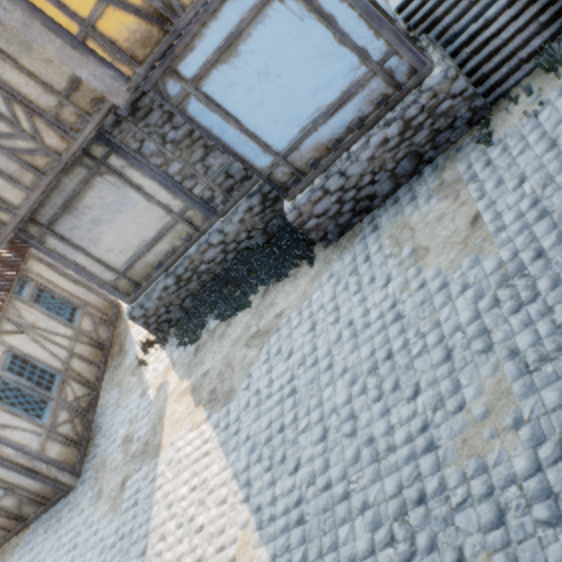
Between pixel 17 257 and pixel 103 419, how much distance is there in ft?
16.1

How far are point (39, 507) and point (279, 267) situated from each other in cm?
787

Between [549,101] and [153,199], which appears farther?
[153,199]

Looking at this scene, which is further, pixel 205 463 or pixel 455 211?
pixel 205 463

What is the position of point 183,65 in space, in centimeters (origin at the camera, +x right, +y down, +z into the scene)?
(-141, -308, 897)

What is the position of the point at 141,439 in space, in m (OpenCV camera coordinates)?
(-2.75, 3.07, 12.44)

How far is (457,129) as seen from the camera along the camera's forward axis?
31.2 feet

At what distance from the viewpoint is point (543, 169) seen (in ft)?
26.1

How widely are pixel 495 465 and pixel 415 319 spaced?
2.37 meters

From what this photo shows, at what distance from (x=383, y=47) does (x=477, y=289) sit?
3687 millimetres

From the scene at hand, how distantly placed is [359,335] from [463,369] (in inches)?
78.0

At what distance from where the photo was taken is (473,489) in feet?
20.9

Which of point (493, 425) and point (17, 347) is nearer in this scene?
point (493, 425)

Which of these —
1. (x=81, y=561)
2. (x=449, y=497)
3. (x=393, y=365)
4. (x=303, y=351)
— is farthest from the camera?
(x=81, y=561)

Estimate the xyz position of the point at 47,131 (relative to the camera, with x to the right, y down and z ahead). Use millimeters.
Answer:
(-3968, -2537, 10574)

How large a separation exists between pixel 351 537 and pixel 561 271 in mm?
3677

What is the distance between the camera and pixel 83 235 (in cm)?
1271

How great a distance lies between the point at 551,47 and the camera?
8.81 m

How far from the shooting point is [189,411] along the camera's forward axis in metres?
11.6

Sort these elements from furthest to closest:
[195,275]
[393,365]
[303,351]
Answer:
1. [195,275]
2. [303,351]
3. [393,365]

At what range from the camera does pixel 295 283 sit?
1108 cm

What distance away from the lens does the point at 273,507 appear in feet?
27.7

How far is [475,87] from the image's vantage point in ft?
31.4
